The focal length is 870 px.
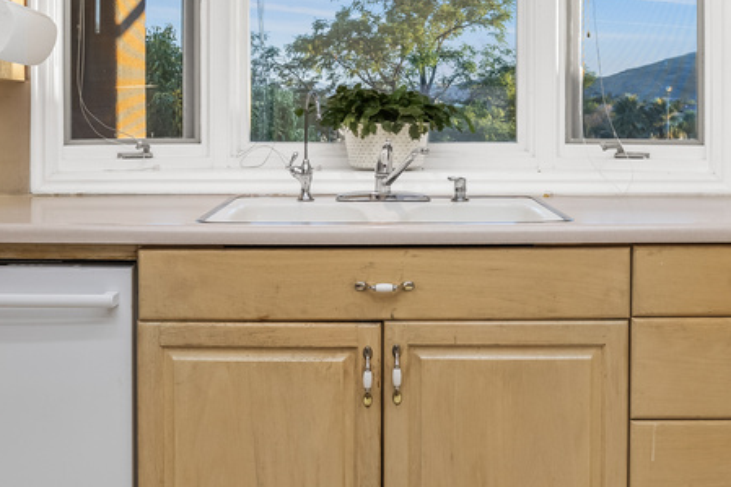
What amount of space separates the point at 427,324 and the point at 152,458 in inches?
23.7

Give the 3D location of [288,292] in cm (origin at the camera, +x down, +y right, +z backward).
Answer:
(9, -14, -175)

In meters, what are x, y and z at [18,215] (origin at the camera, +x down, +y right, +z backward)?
(-0.07, -0.75, -1.99)

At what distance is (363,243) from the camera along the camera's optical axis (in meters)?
1.72

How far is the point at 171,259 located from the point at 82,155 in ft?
2.86

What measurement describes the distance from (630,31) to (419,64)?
2.05ft

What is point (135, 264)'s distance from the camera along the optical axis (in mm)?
1797

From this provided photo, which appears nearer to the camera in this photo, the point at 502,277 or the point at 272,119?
the point at 502,277

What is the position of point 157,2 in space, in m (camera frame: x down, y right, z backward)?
(-0.70, -0.60, -2.51)

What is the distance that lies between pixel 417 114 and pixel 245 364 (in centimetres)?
90

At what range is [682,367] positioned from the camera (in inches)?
67.7

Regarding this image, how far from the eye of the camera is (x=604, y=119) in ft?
8.05

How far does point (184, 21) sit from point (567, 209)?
49.5 inches

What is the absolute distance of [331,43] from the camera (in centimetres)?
252

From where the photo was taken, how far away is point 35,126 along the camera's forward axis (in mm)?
2418

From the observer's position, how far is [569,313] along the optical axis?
1718mm

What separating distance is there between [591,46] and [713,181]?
521mm

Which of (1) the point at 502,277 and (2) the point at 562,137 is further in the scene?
(2) the point at 562,137

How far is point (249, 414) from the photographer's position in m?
1.79

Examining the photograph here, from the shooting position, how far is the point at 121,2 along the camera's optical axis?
2493 millimetres
